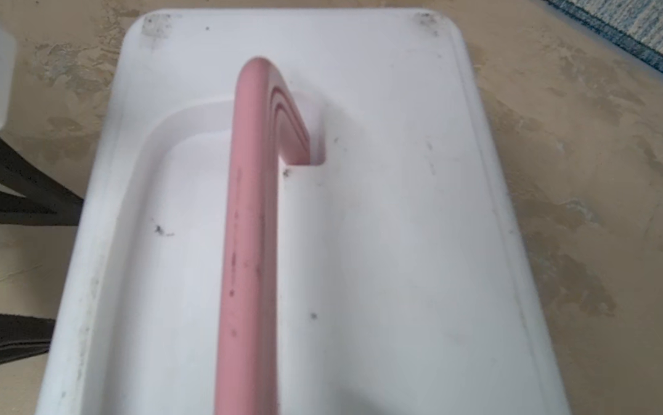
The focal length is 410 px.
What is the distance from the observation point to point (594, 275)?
28.4 cm

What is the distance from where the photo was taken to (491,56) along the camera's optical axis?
36.6cm

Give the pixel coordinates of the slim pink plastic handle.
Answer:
[248, 271]

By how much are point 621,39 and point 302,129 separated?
1.301ft

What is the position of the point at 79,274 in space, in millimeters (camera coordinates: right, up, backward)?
(-75, -19, -111)

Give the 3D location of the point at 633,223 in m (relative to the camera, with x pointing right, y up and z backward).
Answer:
(0.186, -0.010, -0.306)

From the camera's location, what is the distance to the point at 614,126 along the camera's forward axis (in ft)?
1.13

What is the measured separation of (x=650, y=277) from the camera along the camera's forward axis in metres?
0.29

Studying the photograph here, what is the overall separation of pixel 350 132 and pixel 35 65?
0.30 m

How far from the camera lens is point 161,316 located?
116 mm

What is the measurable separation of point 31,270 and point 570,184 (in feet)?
1.16

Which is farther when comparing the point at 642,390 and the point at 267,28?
the point at 642,390

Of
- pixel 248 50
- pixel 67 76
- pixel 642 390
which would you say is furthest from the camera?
pixel 67 76

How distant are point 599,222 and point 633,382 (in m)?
0.09

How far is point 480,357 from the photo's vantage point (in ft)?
0.39

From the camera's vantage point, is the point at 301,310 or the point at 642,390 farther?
the point at 642,390

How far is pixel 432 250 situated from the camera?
13.0cm

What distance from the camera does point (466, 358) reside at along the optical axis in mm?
117
